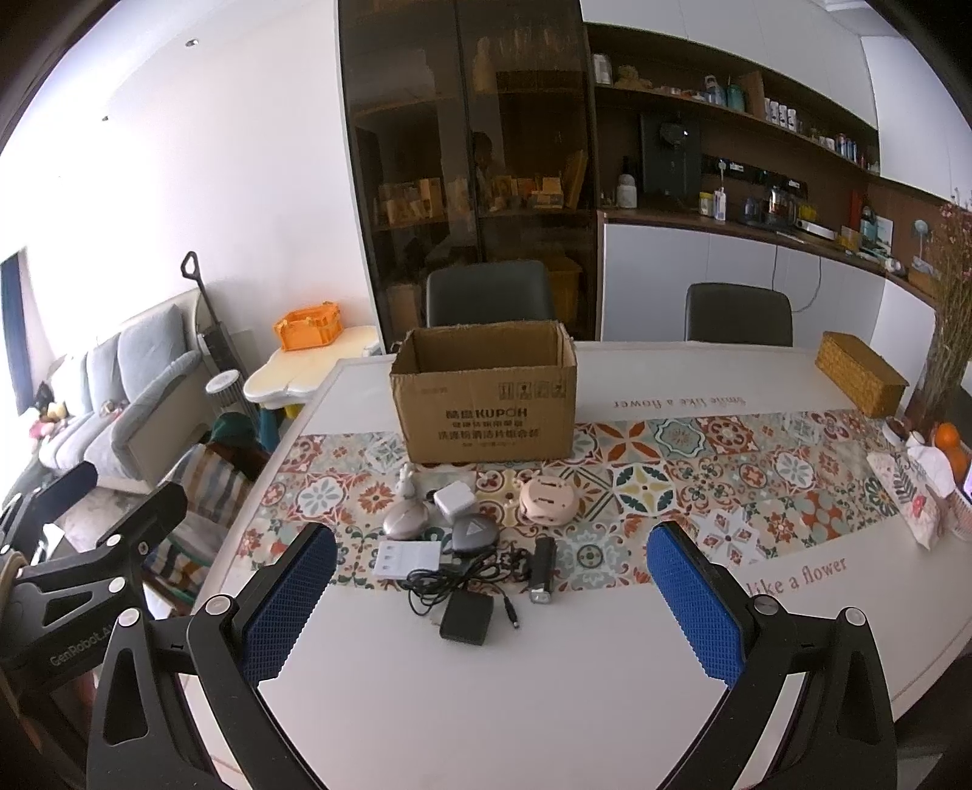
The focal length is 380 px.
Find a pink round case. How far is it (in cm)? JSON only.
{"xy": [548, 500], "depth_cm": 42.2}
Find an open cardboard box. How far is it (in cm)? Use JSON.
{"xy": [486, 401], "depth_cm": 46.1}
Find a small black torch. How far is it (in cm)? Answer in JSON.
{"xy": [542, 569], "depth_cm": 35.7}
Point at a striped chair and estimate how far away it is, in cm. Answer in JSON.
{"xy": [210, 487], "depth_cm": 50.4}
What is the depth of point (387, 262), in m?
1.306
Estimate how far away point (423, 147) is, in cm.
103.6
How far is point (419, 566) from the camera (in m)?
0.381
